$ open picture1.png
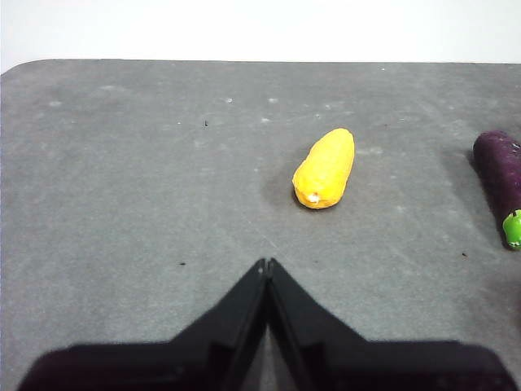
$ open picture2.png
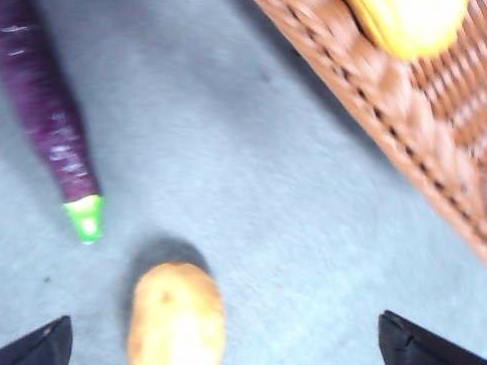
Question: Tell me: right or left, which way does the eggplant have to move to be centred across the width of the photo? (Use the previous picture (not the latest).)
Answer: Left

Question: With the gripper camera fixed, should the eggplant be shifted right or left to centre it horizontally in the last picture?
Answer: Right

